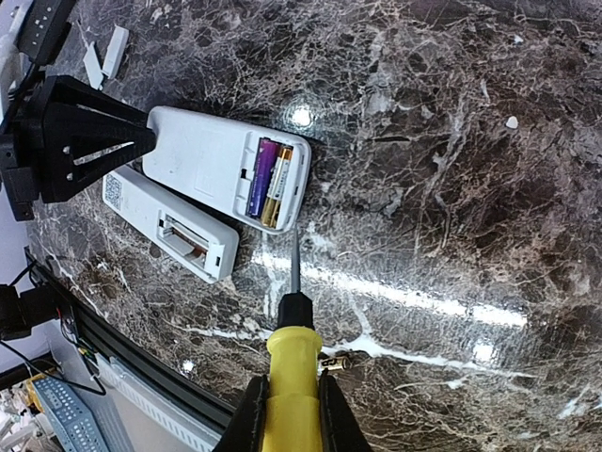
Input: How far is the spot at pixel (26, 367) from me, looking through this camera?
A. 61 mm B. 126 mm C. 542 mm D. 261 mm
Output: C
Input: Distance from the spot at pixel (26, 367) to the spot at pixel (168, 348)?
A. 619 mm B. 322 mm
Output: A
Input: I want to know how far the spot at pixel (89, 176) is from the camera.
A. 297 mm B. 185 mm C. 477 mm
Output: B
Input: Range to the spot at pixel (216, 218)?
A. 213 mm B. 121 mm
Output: A
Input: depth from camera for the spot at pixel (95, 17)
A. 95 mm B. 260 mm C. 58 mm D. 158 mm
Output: B
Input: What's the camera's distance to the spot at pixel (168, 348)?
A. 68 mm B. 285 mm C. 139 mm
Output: B
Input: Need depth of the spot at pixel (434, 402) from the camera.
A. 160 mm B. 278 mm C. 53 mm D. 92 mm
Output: A
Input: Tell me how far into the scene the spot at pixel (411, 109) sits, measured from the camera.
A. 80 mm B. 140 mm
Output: B
